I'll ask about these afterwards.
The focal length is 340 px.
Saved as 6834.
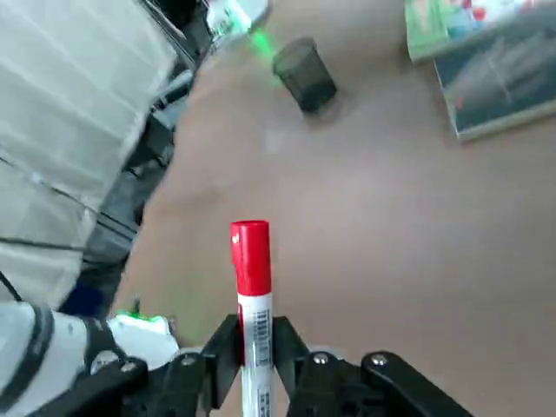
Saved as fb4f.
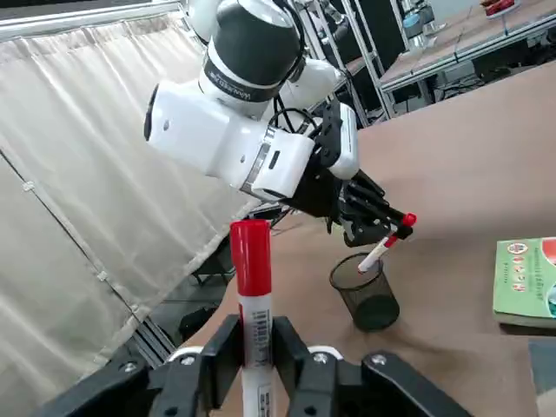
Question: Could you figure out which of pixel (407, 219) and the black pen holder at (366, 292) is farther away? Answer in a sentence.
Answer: In terms of distance to the camera, between pixel (407, 219) and the black pen holder at (366, 292) the larger belongs to the black pen holder at (366, 292).

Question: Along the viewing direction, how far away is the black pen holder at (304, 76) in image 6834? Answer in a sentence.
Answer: The black pen holder at (304, 76) in image 6834 appears at a camera distance of 59.1 centimeters.

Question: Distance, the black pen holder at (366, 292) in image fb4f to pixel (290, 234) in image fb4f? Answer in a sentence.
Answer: In the real scene, the black pen holder at (366, 292) in image fb4f and pixel (290, 234) in image fb4f are separated by 50.2 centimeters, point to point.

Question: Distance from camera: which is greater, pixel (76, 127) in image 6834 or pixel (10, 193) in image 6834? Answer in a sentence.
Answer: Of pixel (76, 127) in image 6834 and pixel (10, 193) in image 6834, the one with the larger depth is pixel (76, 127) in image 6834.

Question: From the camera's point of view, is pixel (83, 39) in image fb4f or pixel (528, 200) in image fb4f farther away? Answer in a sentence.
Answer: In terms of distance to the camera, between pixel (528, 200) in image fb4f and pixel (83, 39) in image fb4f the larger belongs to pixel (83, 39) in image fb4f.

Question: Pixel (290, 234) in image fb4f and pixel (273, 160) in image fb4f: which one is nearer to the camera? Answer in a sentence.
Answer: Of pixel (290, 234) in image fb4f and pixel (273, 160) in image fb4f, nearest the camera position is pixel (273, 160) in image fb4f.

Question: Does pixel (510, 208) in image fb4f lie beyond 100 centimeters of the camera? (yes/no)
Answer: no

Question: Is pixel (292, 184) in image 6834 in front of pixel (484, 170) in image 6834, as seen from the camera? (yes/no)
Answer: no

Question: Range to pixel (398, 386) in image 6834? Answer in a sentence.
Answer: Along the camera's viewing axis, pixel (398, 386) in image 6834 is 9.1 centimeters out.

